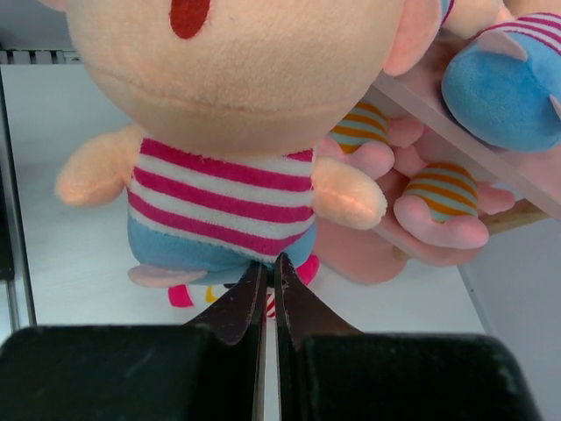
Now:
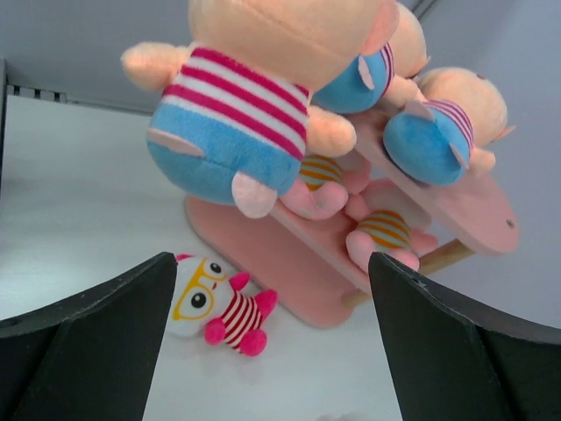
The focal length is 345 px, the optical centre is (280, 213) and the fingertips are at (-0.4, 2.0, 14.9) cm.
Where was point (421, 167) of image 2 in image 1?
[500, 132]
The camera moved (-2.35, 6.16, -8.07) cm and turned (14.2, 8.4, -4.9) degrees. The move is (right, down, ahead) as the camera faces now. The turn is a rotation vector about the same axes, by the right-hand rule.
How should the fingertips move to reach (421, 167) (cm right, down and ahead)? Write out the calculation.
Same point in image 1: (500, 132)
Lens distortion: small
Corrected for the turn = (500, 132) rotated by (-14.2, -8.4, 4.9) degrees = (433, 237)
Parallax in y = 237 − 167 = 70 px
Pixels from centre = 237 − 213 = 24 px
Depth = (focal length × move down − pixels from centre × move ahead) / parallax = (345 × 6.16 − 24 × (-8.07)) / 70 = (2125.2 − (-193.68)) / 70 = 2318.88 / 70 = 33.1 cm
Right of the camera = (x − centre x) × depth / focal length = (421 − 280) × 33.1 / 345 = 13.5 cm
Down from the camera = (y − centre y) × depth / focal length = (167 − 213) × 33.1 / 345 = -4.4 cm
From the fingertips = (right, down, depth) − fingertips = (13.5, -4.4, 33.1) − (-0.4, 2.0, 14.9) = (13.9, -6.4, 18.2) cm
Would closing now pinch that exact spot? no
